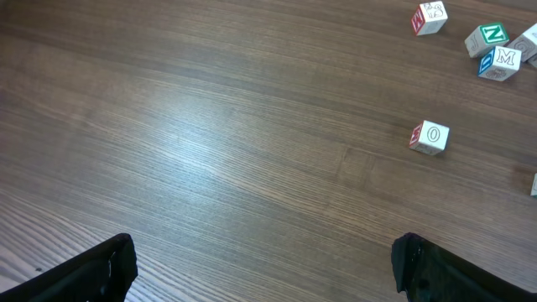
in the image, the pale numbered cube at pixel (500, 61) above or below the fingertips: above
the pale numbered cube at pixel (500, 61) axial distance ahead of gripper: 0.299 meters
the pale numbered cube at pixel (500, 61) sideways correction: right: 0.303 meters
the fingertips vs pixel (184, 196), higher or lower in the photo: lower
